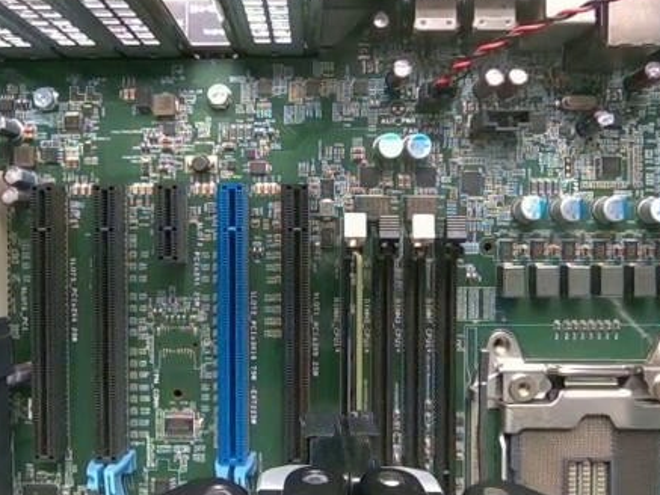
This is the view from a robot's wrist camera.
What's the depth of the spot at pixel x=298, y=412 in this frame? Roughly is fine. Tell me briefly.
Roughly 197 mm from the viewpoint.
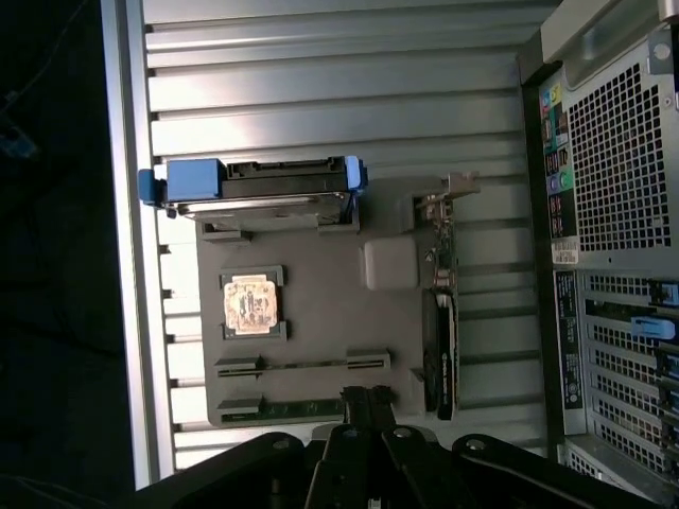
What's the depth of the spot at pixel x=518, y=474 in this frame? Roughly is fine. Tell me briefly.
Roughly 86 mm from the viewpoint.
